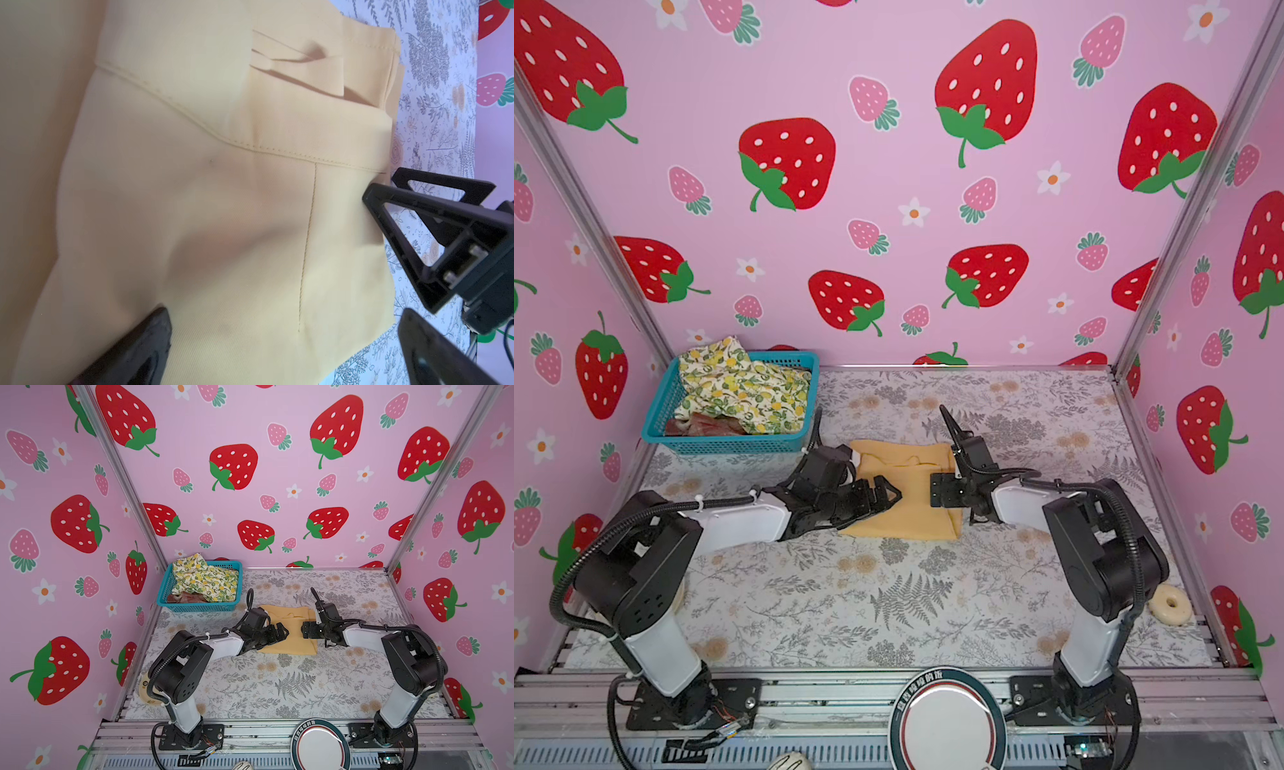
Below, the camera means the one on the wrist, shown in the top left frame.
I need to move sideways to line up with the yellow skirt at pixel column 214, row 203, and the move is 3.2 centimetres to the left.
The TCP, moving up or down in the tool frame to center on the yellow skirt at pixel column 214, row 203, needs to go 3.3 centimetres up.
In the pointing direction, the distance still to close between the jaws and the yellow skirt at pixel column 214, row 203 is 3.1 centimetres.
